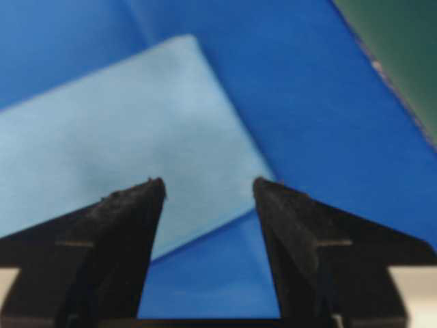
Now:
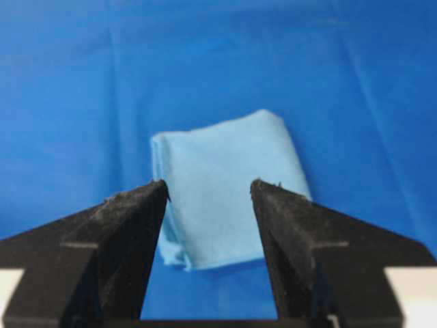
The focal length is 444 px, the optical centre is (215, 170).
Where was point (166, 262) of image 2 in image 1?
out of view
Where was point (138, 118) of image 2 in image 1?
out of view
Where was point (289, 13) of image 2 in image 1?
out of view
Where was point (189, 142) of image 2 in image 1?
out of view
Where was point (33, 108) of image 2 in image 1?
out of view
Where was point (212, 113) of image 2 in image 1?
out of view
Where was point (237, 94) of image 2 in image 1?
out of view
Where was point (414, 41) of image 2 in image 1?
out of view
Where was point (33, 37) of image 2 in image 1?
out of view
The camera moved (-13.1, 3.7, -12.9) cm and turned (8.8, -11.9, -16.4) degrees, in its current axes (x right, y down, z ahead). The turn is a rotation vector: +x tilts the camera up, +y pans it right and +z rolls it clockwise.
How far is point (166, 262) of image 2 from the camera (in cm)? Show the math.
Match in image 1: out of view, so can't triangulate
Depth ≈ 39.7 cm
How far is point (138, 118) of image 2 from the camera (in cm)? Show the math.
Match in image 1: out of view, so can't triangulate
Depth ≈ 49.1 cm
